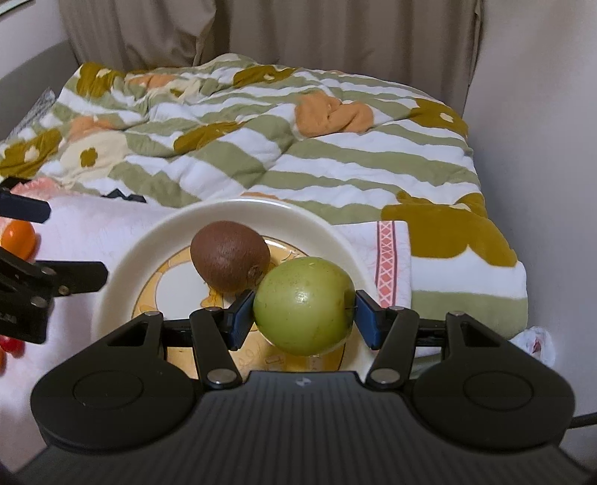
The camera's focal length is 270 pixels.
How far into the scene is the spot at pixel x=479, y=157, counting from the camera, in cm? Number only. 82.6
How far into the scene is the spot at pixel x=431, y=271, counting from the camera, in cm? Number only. 33.3
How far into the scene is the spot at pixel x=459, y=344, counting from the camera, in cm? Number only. 6.4
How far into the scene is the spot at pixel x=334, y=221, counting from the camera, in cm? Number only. 42.7
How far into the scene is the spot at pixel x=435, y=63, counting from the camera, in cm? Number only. 96.0
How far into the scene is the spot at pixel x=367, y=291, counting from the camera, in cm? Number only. 17.0
